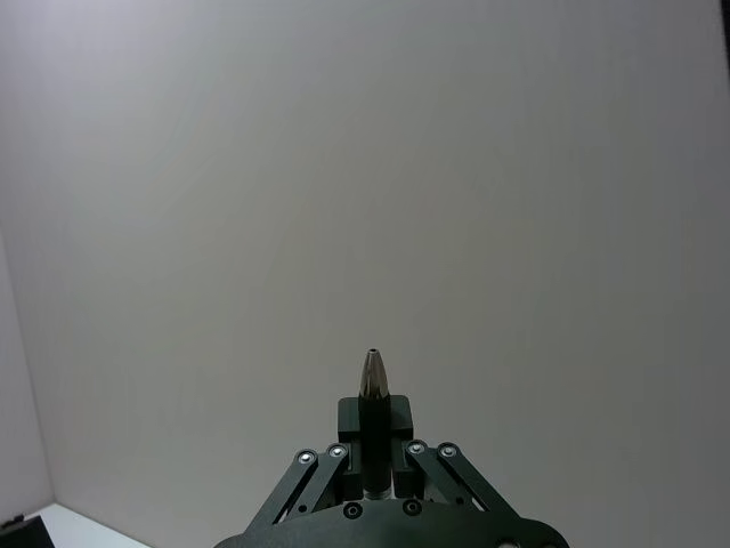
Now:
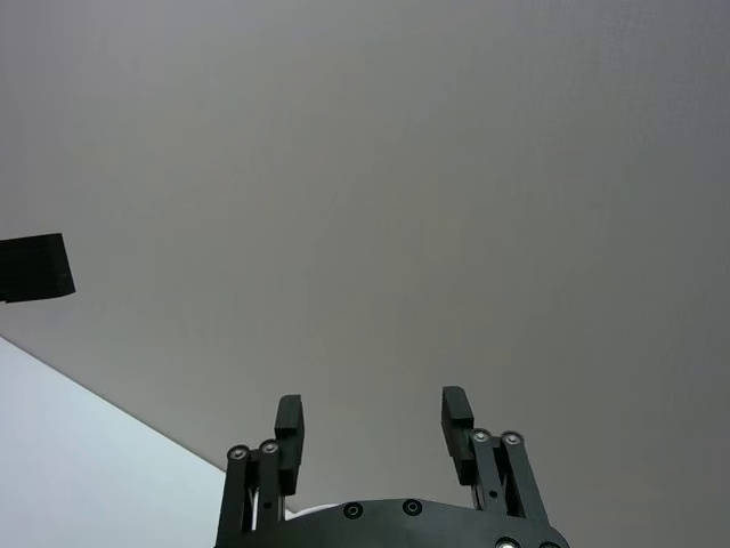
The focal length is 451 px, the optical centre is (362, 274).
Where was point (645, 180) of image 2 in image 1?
[549, 276]
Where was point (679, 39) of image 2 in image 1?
[530, 157]
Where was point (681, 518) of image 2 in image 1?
out of view
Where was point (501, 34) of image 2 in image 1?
[395, 180]
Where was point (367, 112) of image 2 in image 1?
[314, 263]
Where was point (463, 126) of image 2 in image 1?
[391, 259]
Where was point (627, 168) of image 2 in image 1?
[532, 268]
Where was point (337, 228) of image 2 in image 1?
[320, 366]
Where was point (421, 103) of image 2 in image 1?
[353, 247]
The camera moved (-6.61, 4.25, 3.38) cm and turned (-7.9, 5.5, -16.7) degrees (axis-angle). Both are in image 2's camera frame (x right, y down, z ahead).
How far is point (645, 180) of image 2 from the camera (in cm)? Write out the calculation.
Match in image 1: (549, 276)
Lens distortion: small
With the camera's turn undone = (549, 276) rotated by (7.9, -5.5, 16.7) degrees = (501, 261)
Shift in x = 501 - 645 = -144 px
Pixels from centre = 501 - 362 = 139 px
Depth = (focal length * move right - pixels from centre * move ahead) / shift = (451 * (-6.61) - 139 * 3.38) / (-144) = (-2981.11 - 469.82) / (-144) = -3450.93 / (-144) = 24.0 cm
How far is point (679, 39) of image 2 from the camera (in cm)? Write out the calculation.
Match in image 1: (530, 157)
Lens distortion: small
With the camera's turn undone = (530, 157) rotated by (7.9, -5.5, 16.7) degrees = (523, 142)
Shift in x = 523 - 679 = -156 px
Pixels from centre = 523 - 362 = 161 px
Depth = (focal length * move right - pixels from centre * move ahead) / shift = (451 * (-6.61) - 161 * 3.38) / (-156) = (-2981.11 - 544.18) / (-156) = -3525.29 / (-156) = 22.6 cm
